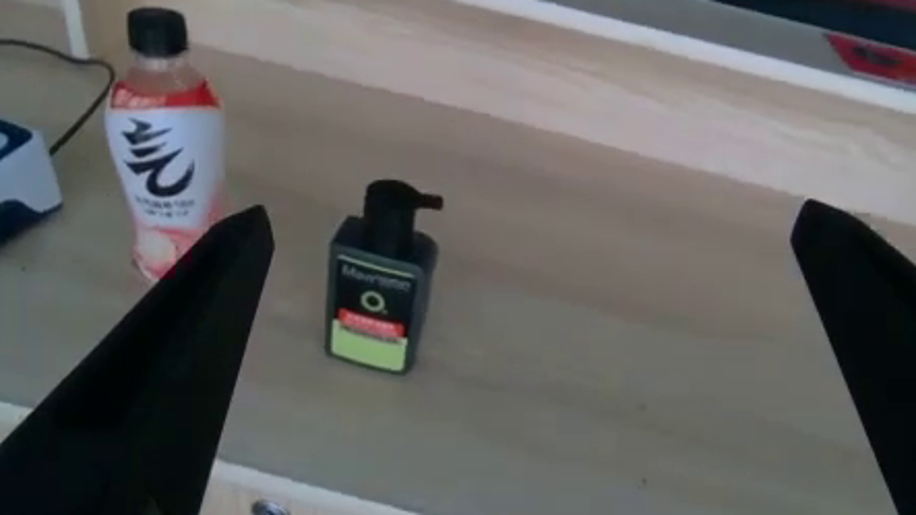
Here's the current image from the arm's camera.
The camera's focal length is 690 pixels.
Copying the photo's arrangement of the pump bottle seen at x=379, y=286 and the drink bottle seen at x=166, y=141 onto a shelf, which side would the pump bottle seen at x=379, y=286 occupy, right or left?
right

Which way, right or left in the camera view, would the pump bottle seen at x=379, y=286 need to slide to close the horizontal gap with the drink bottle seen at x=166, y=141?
left

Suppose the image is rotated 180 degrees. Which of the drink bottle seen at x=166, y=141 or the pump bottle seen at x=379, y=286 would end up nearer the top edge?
the pump bottle

